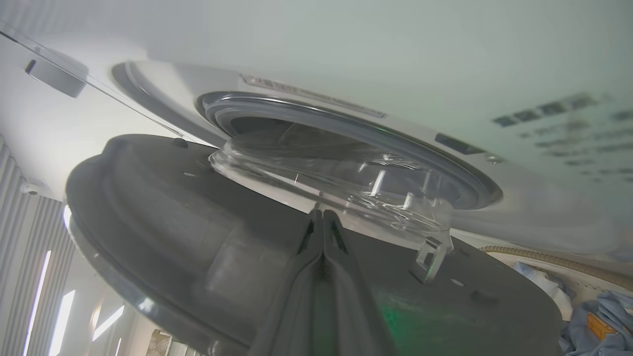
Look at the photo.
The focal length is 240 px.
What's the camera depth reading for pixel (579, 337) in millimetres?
313 mm
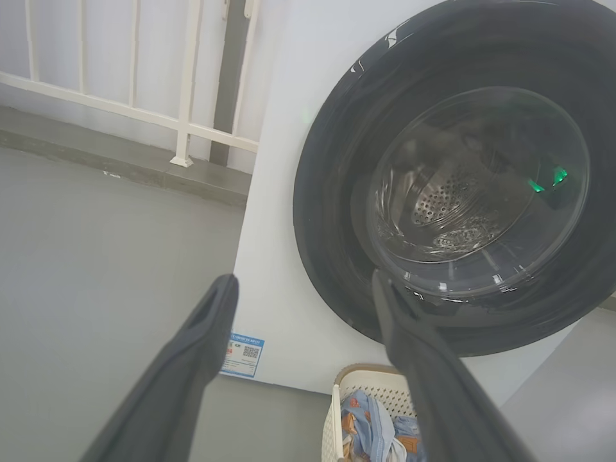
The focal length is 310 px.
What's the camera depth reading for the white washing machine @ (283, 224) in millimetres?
449 mm
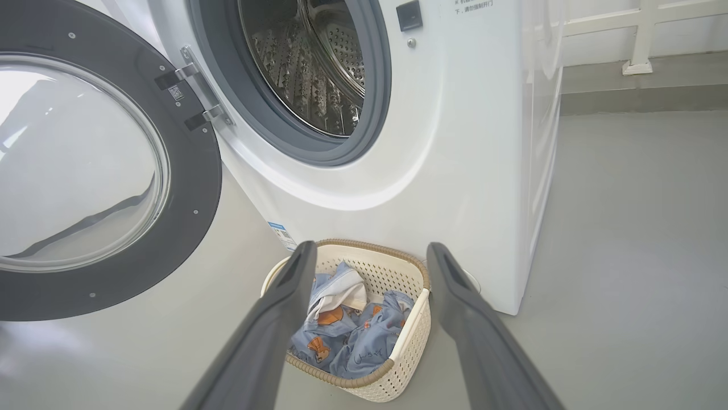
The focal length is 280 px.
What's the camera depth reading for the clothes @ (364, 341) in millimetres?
418 mm
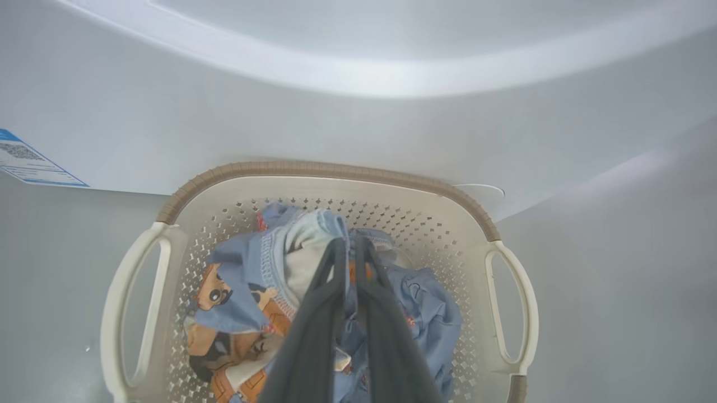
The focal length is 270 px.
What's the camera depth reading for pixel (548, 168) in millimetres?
255 mm
